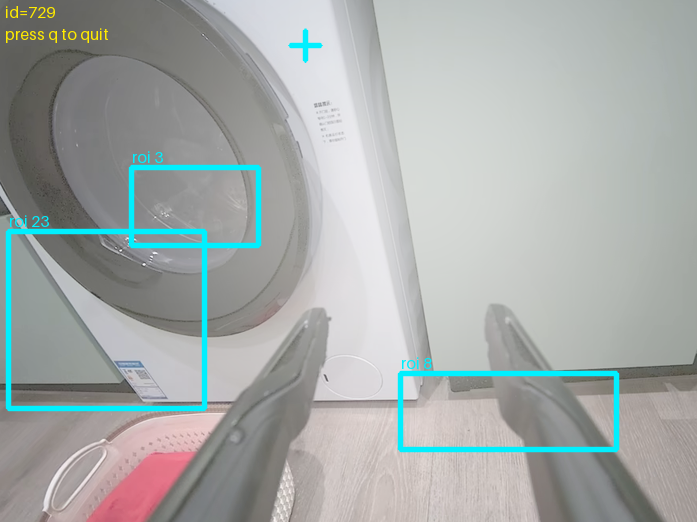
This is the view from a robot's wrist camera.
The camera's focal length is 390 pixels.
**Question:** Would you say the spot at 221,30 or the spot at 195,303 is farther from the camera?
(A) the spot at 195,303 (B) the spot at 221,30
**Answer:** (A)

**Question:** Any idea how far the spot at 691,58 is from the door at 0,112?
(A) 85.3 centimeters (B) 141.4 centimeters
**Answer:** (A)

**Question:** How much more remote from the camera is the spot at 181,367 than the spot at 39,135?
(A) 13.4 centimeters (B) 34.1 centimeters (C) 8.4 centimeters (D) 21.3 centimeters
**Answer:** (D)

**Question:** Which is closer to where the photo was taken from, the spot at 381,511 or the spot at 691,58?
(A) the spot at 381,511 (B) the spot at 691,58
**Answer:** (B)

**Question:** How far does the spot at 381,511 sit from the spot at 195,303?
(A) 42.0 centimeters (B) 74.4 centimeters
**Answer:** (A)

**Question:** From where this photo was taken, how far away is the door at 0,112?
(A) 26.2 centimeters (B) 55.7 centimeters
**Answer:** (B)

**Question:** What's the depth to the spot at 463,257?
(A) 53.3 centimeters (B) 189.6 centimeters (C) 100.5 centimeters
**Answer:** (A)

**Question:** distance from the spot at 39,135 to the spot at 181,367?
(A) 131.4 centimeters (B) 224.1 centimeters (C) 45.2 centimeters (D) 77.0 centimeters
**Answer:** (C)

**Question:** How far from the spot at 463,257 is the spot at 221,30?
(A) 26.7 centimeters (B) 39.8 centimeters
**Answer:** (B)

